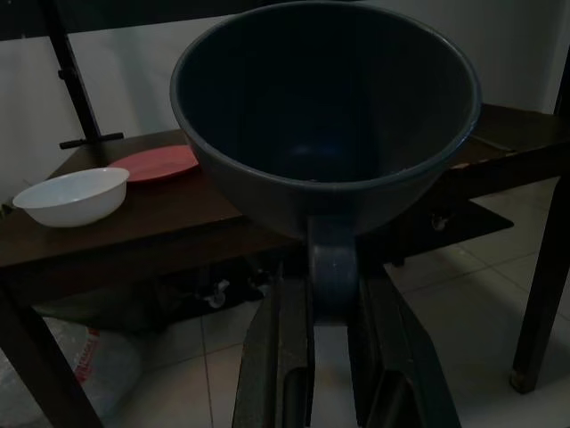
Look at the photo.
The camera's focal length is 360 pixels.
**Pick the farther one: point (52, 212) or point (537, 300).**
point (537, 300)

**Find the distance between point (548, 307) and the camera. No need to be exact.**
78 centimetres

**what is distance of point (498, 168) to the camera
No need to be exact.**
54 centimetres

